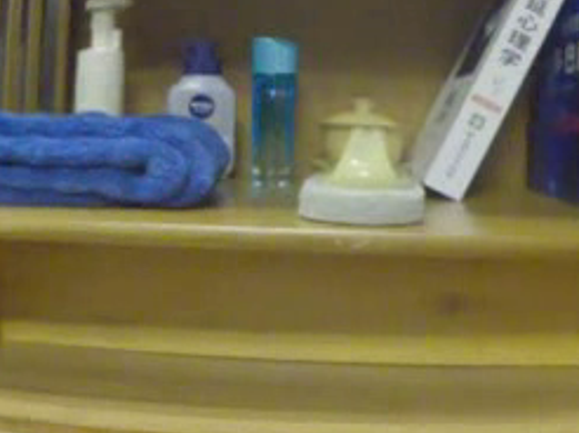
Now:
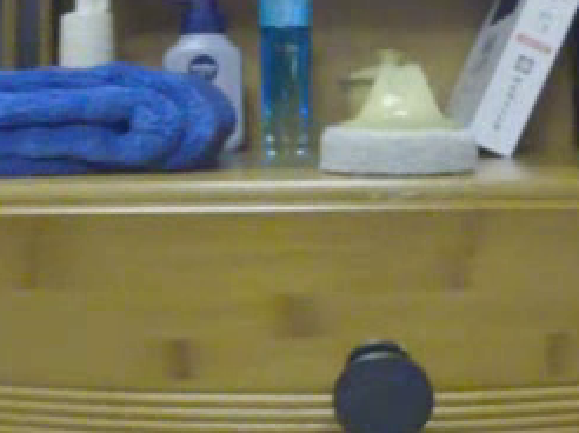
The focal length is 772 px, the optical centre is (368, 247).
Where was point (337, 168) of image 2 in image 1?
[311, 216]
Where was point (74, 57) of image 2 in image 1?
[88, 93]
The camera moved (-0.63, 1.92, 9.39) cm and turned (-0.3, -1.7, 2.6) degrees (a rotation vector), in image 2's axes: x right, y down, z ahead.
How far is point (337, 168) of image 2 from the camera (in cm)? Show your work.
In image 1: (311, 216)
Lens distortion: too large to triangulate
Depth ≈ 35.1 cm
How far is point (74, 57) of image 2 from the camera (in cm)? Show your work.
In image 1: (88, 93)
Lens distortion: too large to triangulate
Depth ≈ 56.0 cm
